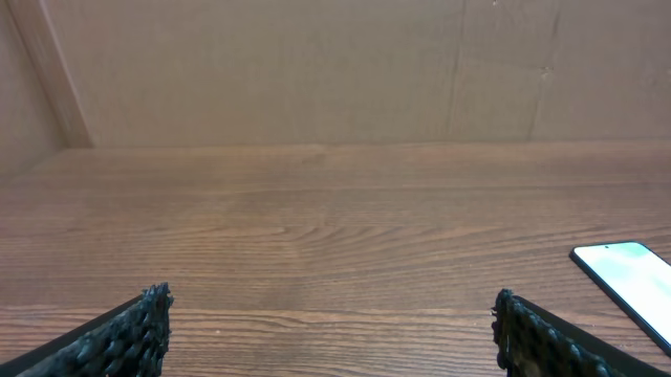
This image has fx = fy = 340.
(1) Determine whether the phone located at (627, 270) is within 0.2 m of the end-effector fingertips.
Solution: nope
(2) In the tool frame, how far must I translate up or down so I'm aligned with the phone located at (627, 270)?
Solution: 0.135 m down
